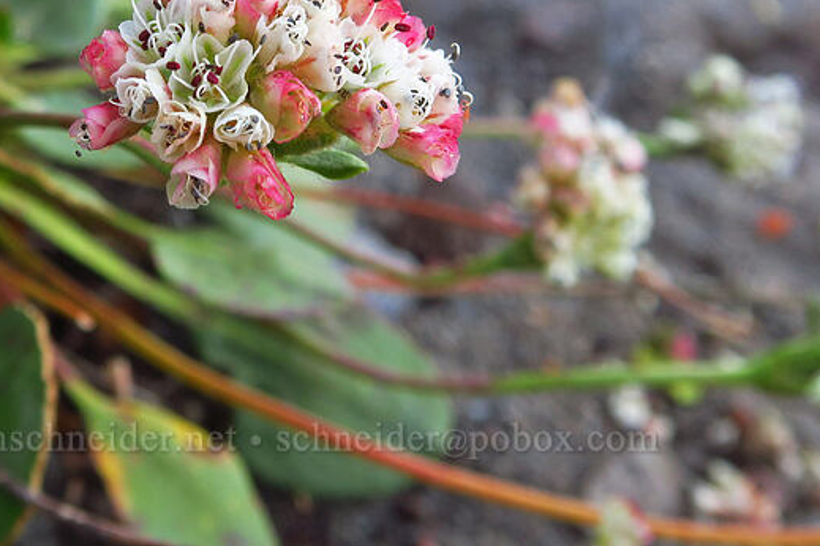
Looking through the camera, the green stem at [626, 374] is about 13.0 cm away.
